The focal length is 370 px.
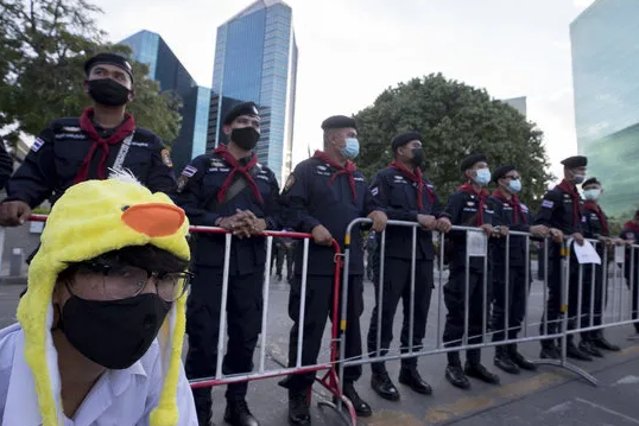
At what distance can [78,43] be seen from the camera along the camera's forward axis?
11.0 metres

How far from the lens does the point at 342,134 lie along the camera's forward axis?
3.31 meters

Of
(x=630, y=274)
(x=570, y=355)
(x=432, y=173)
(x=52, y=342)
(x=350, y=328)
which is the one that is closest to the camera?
(x=52, y=342)

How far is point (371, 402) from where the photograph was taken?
2.92 metres

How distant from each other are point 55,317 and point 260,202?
1.87 meters

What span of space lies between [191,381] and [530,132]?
64.3 feet

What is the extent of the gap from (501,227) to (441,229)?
2.82ft

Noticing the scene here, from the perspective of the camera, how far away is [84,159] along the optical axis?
2.36 meters

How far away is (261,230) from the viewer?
98.3 inches

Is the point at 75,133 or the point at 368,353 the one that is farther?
the point at 368,353

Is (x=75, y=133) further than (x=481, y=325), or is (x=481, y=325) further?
(x=481, y=325)

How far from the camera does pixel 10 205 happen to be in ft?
6.42

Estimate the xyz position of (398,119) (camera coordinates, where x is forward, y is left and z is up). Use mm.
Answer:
(17459, -3831, 4501)

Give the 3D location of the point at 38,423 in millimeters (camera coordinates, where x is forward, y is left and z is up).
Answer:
(903, 667, -502)

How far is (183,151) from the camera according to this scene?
5432 cm

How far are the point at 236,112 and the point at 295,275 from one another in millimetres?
1369

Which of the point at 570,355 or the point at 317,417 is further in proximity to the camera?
the point at 570,355

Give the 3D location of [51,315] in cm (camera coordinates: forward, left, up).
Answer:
(91, 64, -25)

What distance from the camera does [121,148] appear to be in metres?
2.47

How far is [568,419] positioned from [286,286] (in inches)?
292

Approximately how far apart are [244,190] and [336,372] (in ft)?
5.12

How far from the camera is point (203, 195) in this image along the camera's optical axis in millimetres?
2748

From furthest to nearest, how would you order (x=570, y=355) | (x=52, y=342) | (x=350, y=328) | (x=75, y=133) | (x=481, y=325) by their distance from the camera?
(x=570, y=355), (x=481, y=325), (x=350, y=328), (x=75, y=133), (x=52, y=342)
